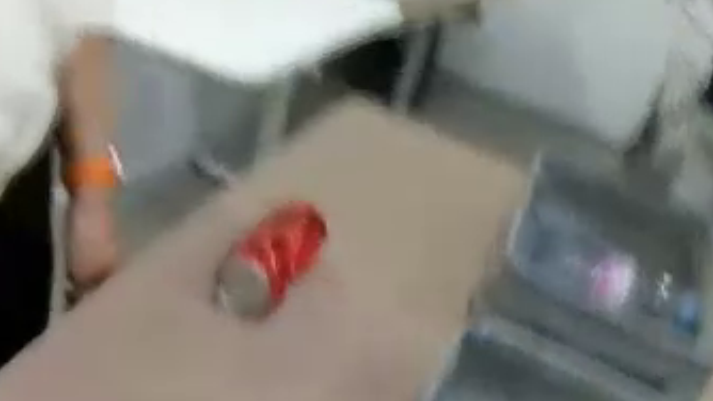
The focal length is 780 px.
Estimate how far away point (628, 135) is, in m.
3.33
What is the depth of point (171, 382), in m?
0.55
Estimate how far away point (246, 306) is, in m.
0.62
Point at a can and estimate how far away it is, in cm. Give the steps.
Pixel: (259, 271)
Endpoints: (246, 237), (296, 281)
Size in pixels = sqrt((296 - 246)**2 + (281 - 237)**2) = 67 px
True size ~ 5.6 cm
Distance from the camera = focal length * true size / size in pixels = 780 * 5.6 / 67 = 65.2 cm
